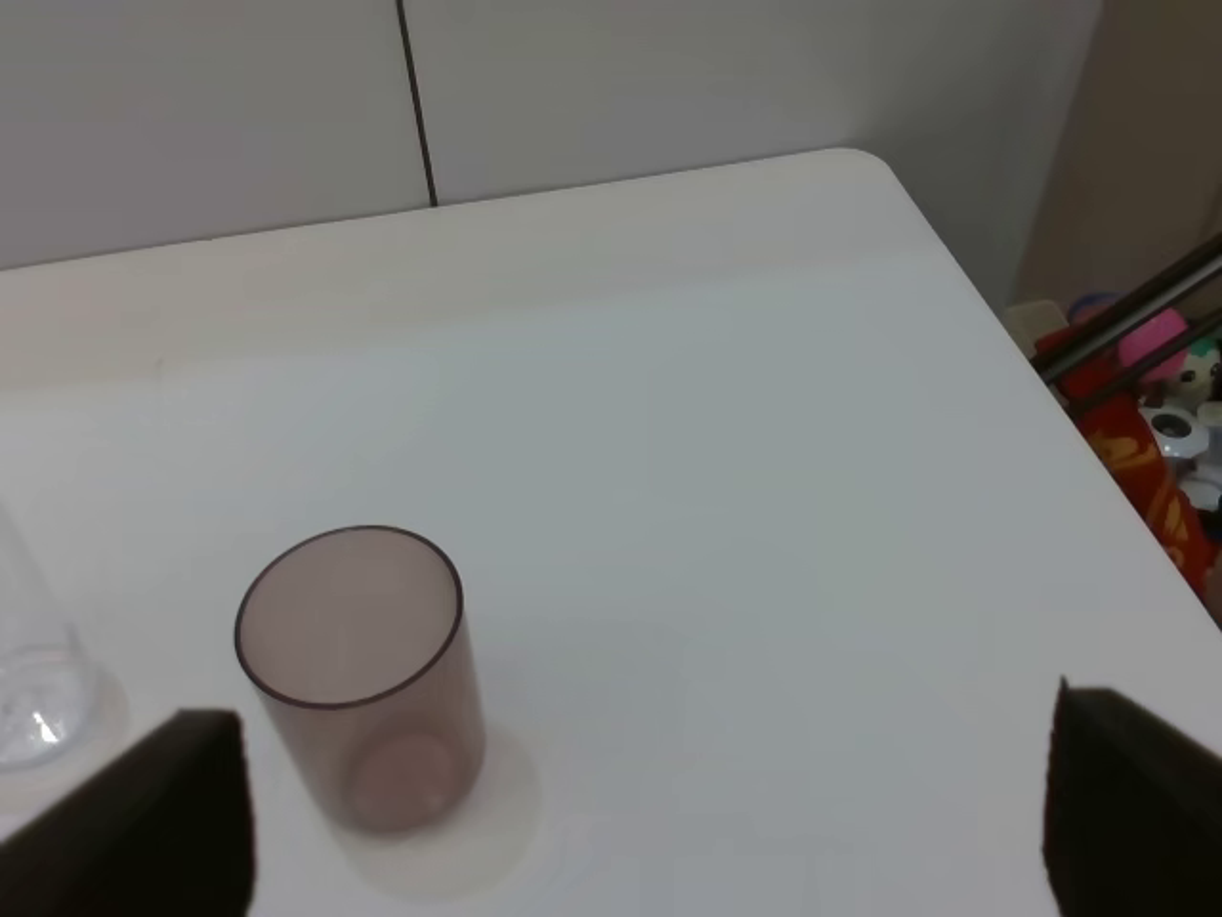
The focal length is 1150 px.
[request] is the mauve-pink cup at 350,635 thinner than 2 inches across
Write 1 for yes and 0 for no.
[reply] 0
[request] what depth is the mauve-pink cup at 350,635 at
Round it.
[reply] Estimated at 16 inches.
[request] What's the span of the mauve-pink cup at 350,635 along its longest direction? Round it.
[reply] Approximately 4 inches.
